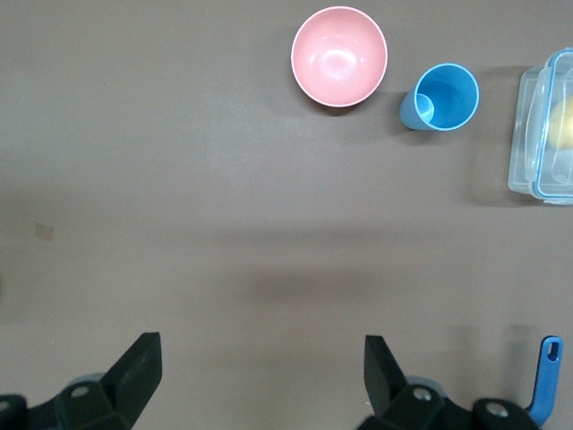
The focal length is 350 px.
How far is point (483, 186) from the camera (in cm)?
55.8
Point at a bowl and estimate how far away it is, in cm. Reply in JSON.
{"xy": [338, 54], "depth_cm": 52.0}
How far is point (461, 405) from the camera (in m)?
0.606
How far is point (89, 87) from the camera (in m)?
0.539
